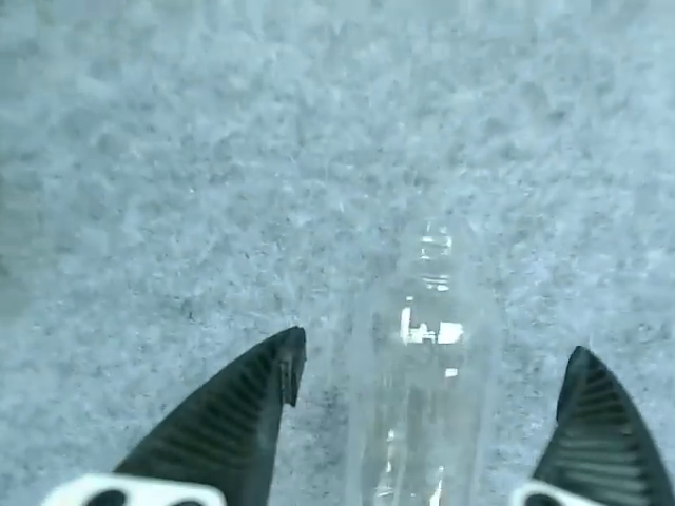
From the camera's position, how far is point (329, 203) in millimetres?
142

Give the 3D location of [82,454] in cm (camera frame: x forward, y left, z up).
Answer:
(16.9, 9.5, -7.2)

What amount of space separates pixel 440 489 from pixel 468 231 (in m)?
0.098

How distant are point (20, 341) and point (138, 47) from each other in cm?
10.1

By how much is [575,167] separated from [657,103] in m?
0.028

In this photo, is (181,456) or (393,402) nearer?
(181,456)

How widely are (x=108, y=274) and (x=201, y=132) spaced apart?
0.178 feet

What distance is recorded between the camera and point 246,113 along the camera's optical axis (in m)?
0.135

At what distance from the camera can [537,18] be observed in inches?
5.11

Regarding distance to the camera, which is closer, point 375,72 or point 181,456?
point 181,456

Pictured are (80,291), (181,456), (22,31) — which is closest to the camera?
(181,456)

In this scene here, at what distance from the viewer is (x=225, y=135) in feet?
0.447

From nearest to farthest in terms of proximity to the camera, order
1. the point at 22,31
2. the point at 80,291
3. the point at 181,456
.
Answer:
1. the point at 181,456
2. the point at 22,31
3. the point at 80,291

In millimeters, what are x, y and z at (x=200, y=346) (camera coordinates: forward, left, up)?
(156, 49, -30)

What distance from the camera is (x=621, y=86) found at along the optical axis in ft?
0.442

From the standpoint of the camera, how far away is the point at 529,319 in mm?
155

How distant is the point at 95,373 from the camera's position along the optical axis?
0.159 m

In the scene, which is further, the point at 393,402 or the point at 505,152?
the point at 393,402

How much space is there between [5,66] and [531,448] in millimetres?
204

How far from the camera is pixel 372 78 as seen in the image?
133 mm

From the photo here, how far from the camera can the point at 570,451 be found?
0.272 ft

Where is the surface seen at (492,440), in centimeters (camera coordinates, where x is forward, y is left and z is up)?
(16.9, -5.1, -6.6)

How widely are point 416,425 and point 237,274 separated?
0.081 meters
